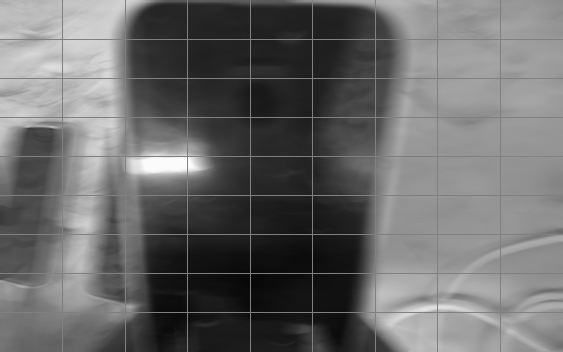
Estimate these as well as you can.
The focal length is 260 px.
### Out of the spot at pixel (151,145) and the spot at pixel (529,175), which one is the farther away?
spot at pixel (529,175)

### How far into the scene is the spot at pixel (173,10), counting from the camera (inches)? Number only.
2.4

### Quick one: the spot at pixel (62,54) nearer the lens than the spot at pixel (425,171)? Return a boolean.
false

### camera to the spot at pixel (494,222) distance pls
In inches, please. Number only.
7.6

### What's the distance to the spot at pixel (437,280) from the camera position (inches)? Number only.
7.5

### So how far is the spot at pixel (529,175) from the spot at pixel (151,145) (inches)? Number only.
9.3

